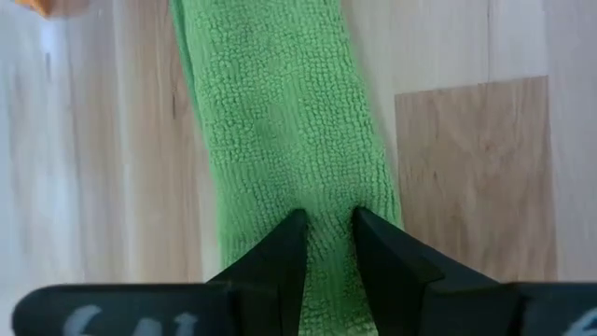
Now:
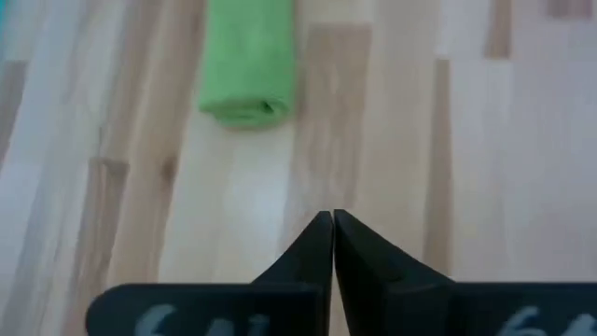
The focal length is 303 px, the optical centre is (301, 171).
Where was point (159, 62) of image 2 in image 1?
[102, 152]
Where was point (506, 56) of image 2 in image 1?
out of view
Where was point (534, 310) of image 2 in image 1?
on the gripper
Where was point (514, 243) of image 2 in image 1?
out of view
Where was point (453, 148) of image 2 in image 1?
out of view
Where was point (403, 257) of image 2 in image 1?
on the gripper
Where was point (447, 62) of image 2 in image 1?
out of view
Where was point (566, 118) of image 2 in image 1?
out of view
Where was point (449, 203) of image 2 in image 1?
out of view
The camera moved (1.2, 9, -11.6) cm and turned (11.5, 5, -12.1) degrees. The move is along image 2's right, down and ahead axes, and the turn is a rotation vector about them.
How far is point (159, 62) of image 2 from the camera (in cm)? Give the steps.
In image 1: (102, 152)
Lens distortion: small
Without the rotation = (102, 152) rotated by (-11.5, -5, 12.1) degrees = (66, 167)
Shift in y = 167 - 62 = 105 px
Pixels from centre = 167 - 171 = -4 px
Depth = (focal length · move down - pixels from centre · move ahead) / shift = (303 · 9 - (-4) · (-11.6)) / 105 = (2727 - 46.4) / 105 = 2680.6 / 105 = 25.5 cm
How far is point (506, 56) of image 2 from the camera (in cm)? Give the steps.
In image 1: out of view, so can't triangulate
Estimated depth ≈ 19.4 cm
